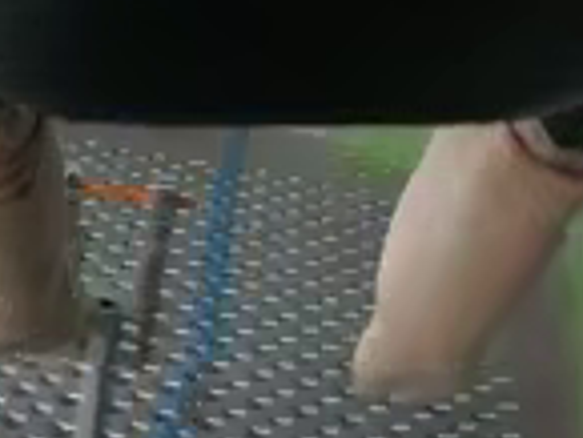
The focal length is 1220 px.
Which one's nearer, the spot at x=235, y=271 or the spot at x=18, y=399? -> The spot at x=18, y=399
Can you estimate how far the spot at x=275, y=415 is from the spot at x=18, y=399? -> Around 11.0 centimetres
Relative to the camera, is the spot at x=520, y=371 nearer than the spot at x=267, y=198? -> Yes
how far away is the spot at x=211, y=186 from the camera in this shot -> Around 69.2 centimetres
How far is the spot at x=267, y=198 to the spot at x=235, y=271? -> Around 8.5 centimetres
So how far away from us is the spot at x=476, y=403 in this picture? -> Around 55.8 centimetres
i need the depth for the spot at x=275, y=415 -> Around 52.2 centimetres
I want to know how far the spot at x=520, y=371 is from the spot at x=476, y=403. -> Around 3.9 centimetres
